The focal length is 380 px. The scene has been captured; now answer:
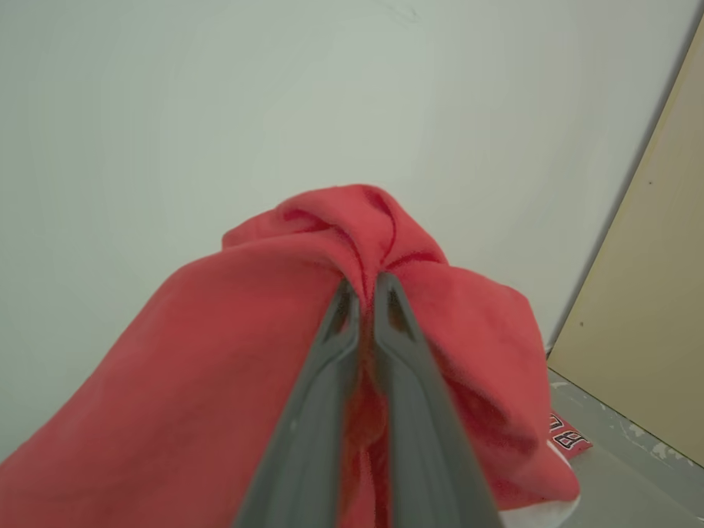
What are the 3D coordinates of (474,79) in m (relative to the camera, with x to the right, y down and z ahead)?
(0.182, -0.275, 0.559)

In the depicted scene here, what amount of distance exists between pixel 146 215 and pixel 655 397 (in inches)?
38.90

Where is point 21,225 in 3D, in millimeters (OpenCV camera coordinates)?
(-298, -35, 337)

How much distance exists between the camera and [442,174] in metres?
0.606

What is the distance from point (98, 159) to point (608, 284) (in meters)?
0.978

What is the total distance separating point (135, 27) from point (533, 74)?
1.883 feet

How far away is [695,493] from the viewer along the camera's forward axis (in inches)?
21.19

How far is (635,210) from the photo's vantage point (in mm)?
791

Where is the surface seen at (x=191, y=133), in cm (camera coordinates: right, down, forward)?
(-16.8, -13.6, 39.9)

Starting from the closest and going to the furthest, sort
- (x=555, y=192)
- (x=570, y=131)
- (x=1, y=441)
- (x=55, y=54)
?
(x=55, y=54) → (x=1, y=441) → (x=570, y=131) → (x=555, y=192)

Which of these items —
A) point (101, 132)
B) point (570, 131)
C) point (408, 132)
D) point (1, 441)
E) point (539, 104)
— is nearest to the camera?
point (101, 132)

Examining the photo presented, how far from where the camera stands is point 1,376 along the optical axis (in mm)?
366

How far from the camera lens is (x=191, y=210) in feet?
1.399

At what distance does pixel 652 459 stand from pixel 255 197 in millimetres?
784

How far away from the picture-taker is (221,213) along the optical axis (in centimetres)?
44.8

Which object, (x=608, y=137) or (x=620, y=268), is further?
(x=620, y=268)

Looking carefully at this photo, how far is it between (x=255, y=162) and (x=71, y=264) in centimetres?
21.7

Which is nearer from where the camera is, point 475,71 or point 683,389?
point 475,71

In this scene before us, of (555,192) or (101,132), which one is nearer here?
(101,132)

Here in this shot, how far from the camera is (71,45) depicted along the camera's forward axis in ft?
1.040

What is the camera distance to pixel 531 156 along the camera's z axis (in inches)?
27.17

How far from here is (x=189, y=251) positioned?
1.443ft

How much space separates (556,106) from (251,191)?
56.0 centimetres
